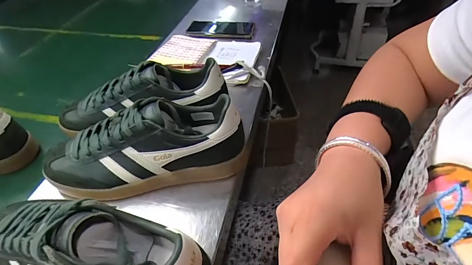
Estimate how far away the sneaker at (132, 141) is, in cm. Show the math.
Edges: (42, 170), (243, 129)
Real span across the view ≈ 26.3 cm
Apparent span = √((243 − 42)² + (170 − 129)²) = 205 px
Focal length ≈ 290 px
Depth = focal length × real span / apparent span = 290 × 26.3 / 205 = 37.2 cm
